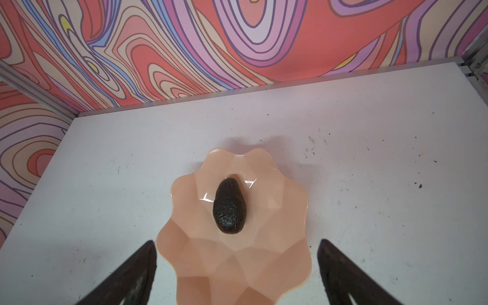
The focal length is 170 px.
1. The avocado wider than 2 centimetres? Reply YES or NO.
YES.
2. What camera-frame translation would place the avocado located at (229, 204) exactly where the fruit bowl located at (246, 267) is (left/right, up/down, forward/back)?
Right 2.9 centimetres, down 9.5 centimetres and back 0.7 centimetres.
